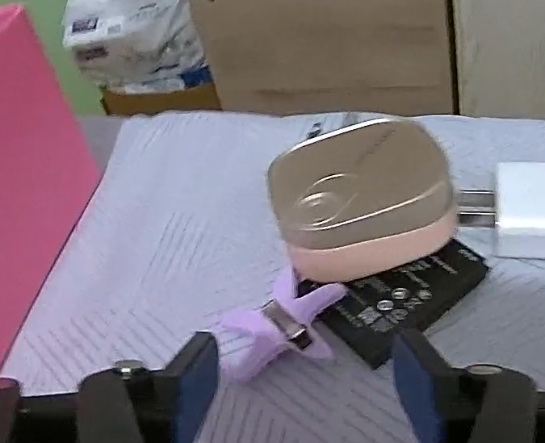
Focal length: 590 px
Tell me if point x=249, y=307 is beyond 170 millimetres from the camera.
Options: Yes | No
Yes
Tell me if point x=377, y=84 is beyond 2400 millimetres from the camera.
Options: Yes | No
No
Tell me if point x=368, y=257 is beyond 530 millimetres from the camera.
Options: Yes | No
No
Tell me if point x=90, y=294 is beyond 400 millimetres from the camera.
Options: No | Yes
No
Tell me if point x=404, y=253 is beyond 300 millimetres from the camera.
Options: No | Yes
No
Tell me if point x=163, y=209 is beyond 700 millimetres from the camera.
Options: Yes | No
No
